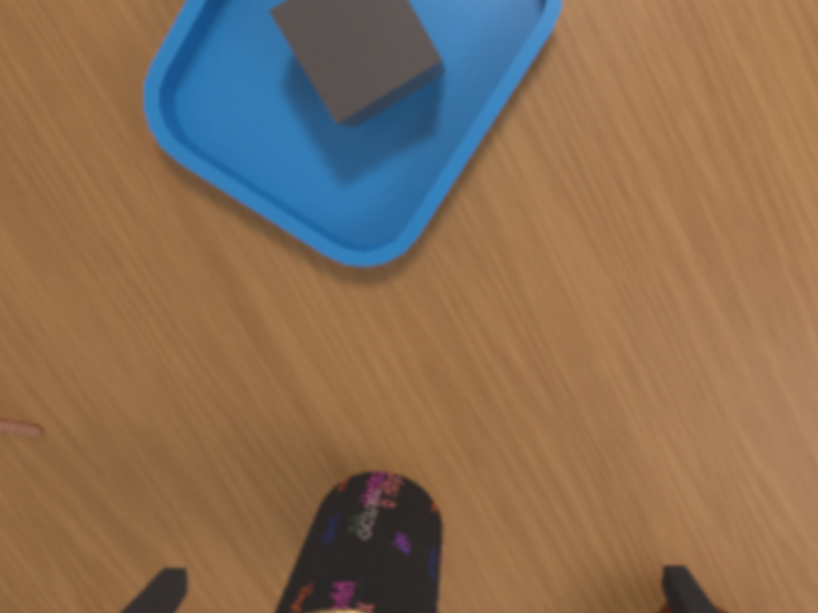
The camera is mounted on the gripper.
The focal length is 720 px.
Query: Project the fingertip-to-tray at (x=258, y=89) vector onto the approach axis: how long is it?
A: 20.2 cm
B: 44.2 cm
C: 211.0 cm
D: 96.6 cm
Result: A
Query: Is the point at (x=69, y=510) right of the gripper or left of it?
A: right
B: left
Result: B
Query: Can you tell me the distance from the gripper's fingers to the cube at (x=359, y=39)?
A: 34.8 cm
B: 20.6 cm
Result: B
